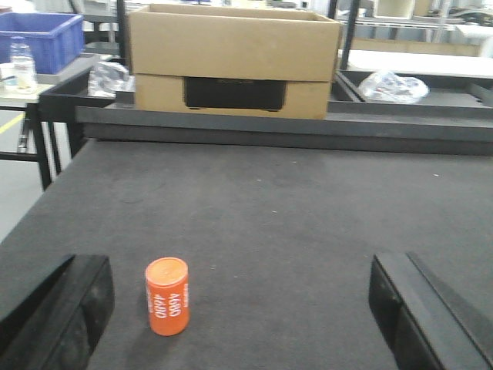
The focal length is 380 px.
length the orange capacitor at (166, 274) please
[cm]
about 8.8 cm
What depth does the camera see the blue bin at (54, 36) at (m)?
about 1.399 m
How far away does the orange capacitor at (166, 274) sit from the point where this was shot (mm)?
about 424 mm
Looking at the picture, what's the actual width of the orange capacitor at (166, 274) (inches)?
about 1.8 in
